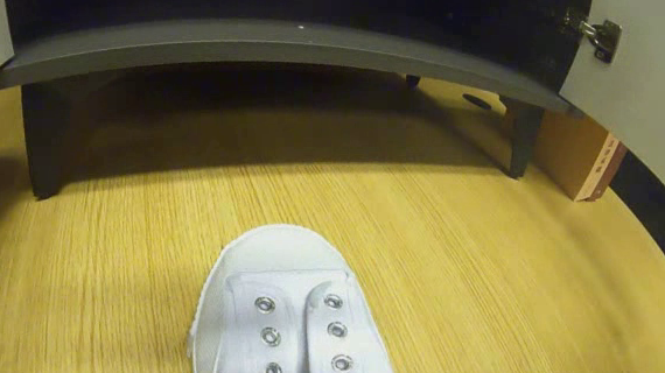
Query: how far past pixel x=291, y=368 is pixel x=268, y=39, depth-wise
In meters, please. No need to be exact.
Result: 0.09 m.
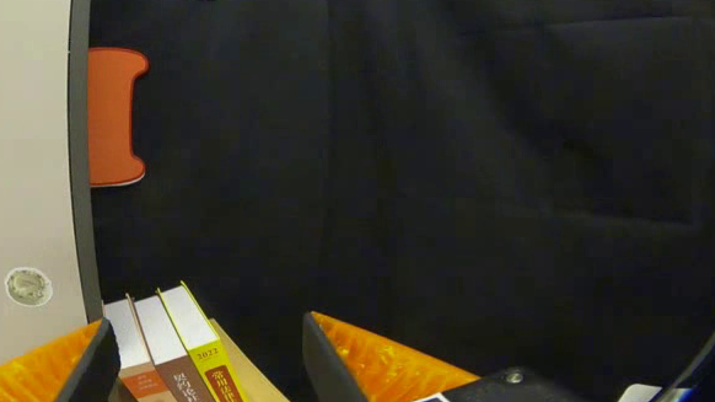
Query: how far past the books at x=182, y=375 is pixel x=275, y=390, depth-wise
In meters, please. No need to be exact.
Result: 0.26 m.
